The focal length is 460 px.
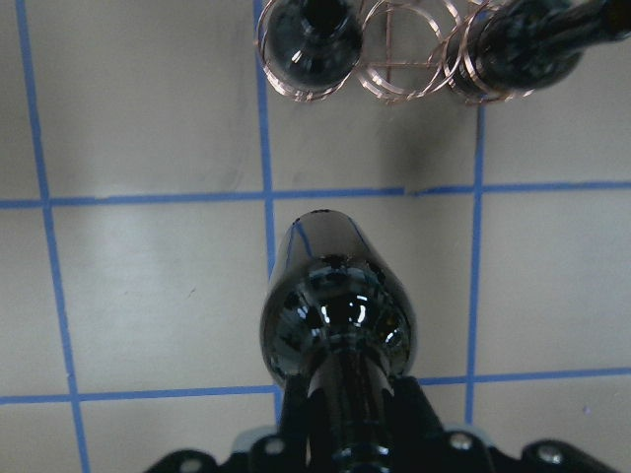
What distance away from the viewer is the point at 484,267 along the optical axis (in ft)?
1.760

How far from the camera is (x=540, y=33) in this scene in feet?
1.023

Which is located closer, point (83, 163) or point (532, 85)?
point (532, 85)

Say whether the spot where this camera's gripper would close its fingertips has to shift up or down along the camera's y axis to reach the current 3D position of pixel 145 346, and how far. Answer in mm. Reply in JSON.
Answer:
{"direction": "down", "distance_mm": 73}

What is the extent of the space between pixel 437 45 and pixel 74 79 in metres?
0.384

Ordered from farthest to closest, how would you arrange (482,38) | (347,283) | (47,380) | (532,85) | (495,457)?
(47,380)
(482,38)
(532,85)
(347,283)
(495,457)

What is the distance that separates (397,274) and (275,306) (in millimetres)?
351

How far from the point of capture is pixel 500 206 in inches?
20.58

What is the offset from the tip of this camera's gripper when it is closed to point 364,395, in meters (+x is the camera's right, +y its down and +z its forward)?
(0.002, -0.011, -0.021)

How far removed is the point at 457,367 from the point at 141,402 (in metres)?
0.389

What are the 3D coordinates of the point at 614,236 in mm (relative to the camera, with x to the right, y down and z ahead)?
(347, 4, 536)

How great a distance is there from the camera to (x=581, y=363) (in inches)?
22.32

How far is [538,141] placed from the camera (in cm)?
51.0

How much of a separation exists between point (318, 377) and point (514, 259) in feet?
1.459

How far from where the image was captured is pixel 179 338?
21.18 inches

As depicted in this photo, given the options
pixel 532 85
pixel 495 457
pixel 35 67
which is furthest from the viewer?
pixel 35 67

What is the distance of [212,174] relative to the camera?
0.502 meters

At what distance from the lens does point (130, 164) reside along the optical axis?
1.628ft

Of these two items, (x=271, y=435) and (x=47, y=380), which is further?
(x=47, y=380)

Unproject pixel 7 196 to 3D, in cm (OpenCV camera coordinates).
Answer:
(-34.4, -4.1, 49.7)

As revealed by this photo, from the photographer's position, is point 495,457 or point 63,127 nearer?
point 495,457

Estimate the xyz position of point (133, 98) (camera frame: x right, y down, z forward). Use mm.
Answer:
(-199, -144, 483)

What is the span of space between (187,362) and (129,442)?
13.2 cm

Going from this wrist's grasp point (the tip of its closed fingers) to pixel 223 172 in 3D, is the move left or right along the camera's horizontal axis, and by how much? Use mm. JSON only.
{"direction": "left", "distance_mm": 119}

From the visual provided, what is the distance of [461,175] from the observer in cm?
51.4

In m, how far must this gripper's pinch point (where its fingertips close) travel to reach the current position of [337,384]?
0.020

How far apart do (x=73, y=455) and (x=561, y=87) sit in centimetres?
72.3
